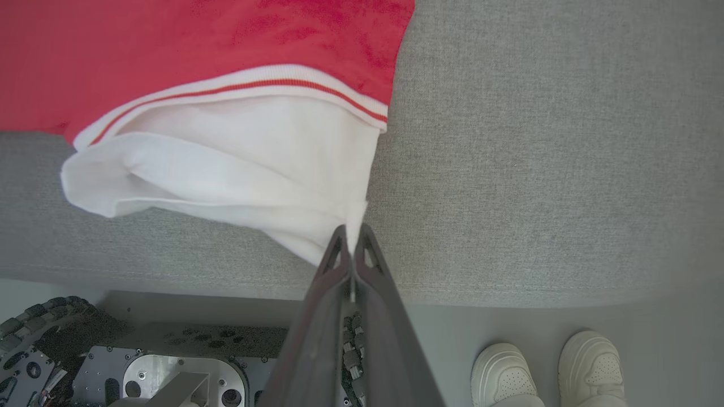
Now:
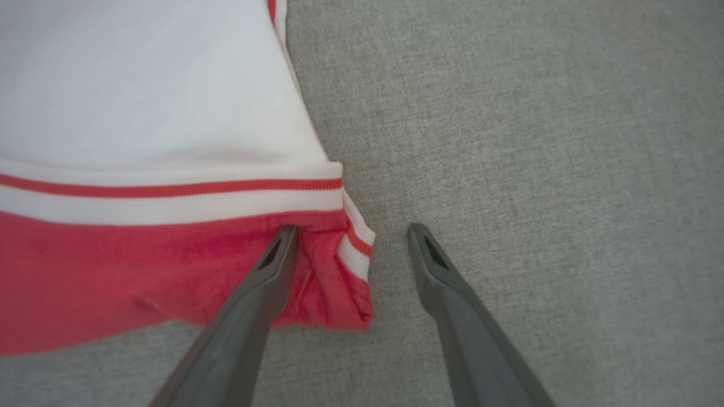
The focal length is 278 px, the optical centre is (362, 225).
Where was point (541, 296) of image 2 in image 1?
[490, 36]
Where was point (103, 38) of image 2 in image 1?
out of view
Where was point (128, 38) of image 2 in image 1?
out of view
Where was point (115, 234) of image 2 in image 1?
out of view
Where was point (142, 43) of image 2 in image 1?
out of view
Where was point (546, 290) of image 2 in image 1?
[495, 33]
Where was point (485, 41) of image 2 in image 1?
out of view
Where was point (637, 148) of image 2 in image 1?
out of view
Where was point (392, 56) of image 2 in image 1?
out of view
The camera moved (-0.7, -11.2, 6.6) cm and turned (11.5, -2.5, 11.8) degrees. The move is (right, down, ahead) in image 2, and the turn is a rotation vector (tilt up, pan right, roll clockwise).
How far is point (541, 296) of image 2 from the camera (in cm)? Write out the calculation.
Match in image 1: (490, 36)
Lens distortion: small
Corrected for the turn = (490, 36) rotated by (-11.5, 2.5, -11.8) degrees = (457, 86)
Disparity in y = 86 - 296 = -210 px
Pixels from centre = 86 - 225 = -139 px
Depth = (focal length * move down - pixels from centre * move ahead) / disparity = (278 * (-11.2) - (-139) * 6.6) / (-210) = (-3113.6 - (-917.4)) / (-210) = -2196.2 / (-210) = 10.5 cm
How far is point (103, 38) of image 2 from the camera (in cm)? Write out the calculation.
Match in image 1: out of view, so can't triangulate
Depth by eye: about 10.5 cm
